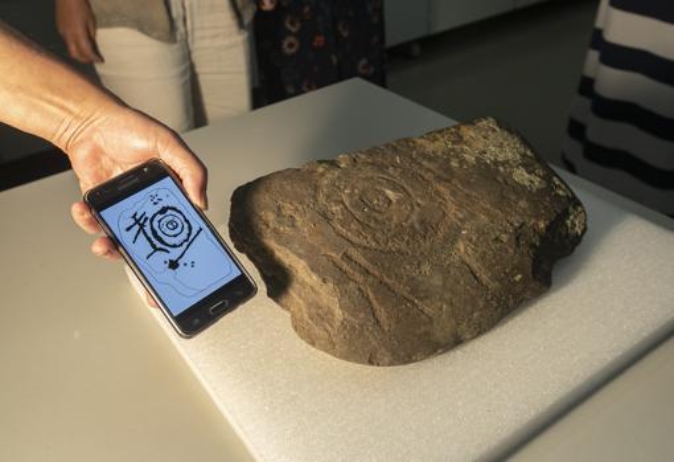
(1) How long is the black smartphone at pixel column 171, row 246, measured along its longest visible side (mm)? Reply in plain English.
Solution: I make the black smartphone at pixel column 171, row 246 about 142 mm.
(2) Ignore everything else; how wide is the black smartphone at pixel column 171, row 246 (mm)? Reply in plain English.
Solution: Around 73 mm, I'd say.
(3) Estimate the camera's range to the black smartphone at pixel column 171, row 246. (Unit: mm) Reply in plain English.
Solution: Close to 787 mm.
